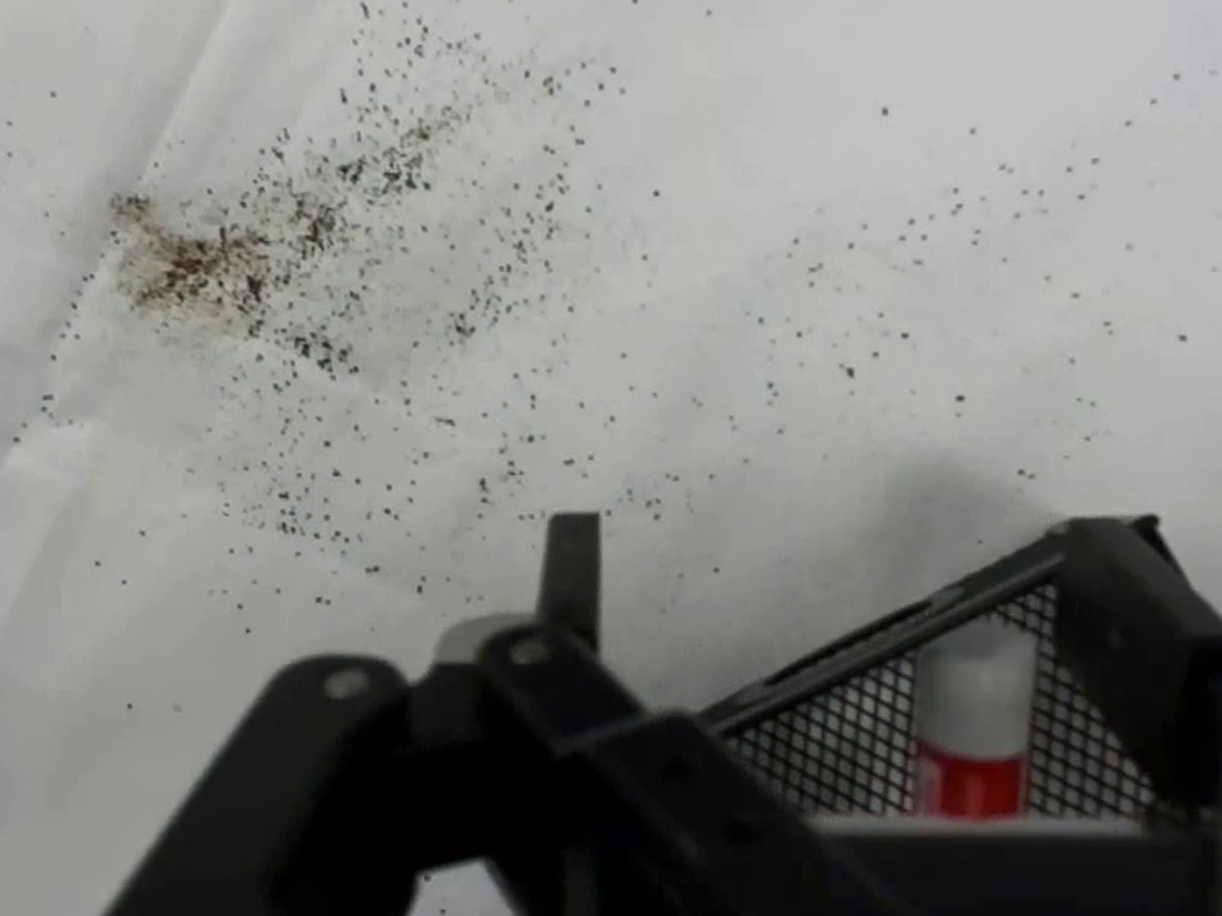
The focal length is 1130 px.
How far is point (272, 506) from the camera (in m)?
0.251
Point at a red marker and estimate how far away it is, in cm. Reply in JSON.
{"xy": [976, 738], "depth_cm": 20.3}
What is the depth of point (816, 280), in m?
0.236
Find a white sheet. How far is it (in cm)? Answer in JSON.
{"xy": [818, 154], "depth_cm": 23.7}
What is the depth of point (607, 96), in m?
0.243
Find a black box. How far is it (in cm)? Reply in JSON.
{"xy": [840, 735], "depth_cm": 22.3}
